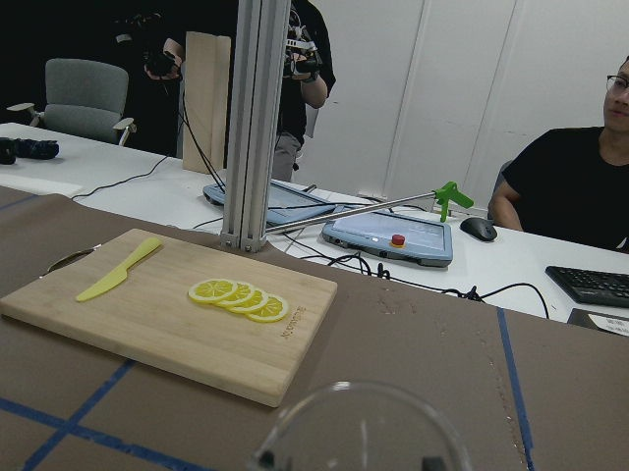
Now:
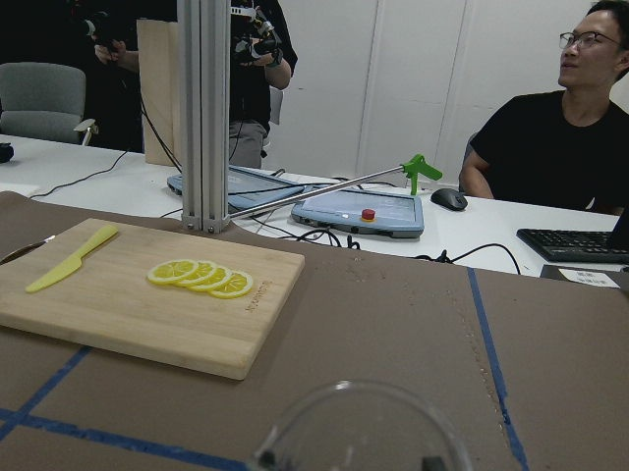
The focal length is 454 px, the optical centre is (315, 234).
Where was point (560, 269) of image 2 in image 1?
[590, 315]
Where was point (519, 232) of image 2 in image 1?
[548, 269]
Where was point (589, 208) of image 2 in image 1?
[620, 247]
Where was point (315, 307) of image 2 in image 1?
[347, 338]
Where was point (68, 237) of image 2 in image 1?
[114, 247]
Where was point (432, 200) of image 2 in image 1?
[462, 228]
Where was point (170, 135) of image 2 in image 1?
[208, 144]
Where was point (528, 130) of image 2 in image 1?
[563, 164]
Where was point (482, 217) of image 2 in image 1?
[511, 250]
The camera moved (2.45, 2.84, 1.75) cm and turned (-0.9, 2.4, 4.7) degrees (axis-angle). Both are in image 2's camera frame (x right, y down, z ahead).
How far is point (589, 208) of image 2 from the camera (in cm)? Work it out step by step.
Match in image 1: (620, 247)
Lens distortion: small
With the camera's turn undone = (620, 247) rotated by (0.9, -2.4, -4.7) degrees = (593, 216)
Parallax in y = 216 - 208 = 8 px, too small to triangulate
Depth ≈ 147.2 cm
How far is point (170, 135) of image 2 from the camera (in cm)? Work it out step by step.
Match in image 1: (208, 144)
Lens distortion: small
With the camera's turn undone = (208, 144) rotated by (0.9, -2.4, -4.7) degrees = (180, 146)
Parallax in y = 146 - 135 = 11 px
Pixels from centre = 146 - 234 = -88 px
Depth = (focal length · move down - pixels from centre · move ahead) / parallax = (454 · 2.84 - (-88) · 1.75) / 11 = (1289.36 - (-154)) / 11 = 1443.36 / 11 = 131.2 cm
